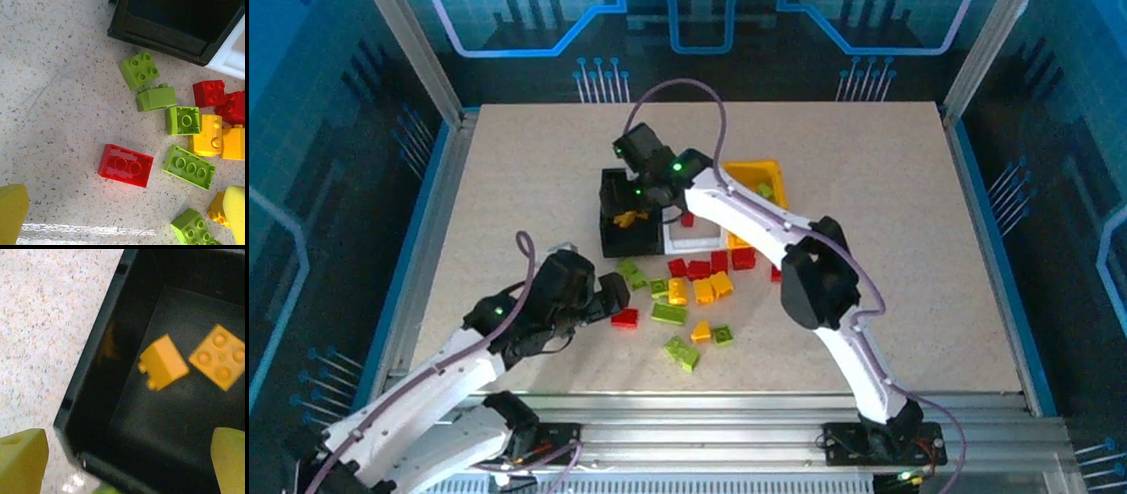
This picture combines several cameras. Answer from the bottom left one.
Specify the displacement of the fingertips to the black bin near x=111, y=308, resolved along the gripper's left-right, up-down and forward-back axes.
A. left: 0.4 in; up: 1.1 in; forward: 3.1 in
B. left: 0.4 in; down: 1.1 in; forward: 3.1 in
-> A.
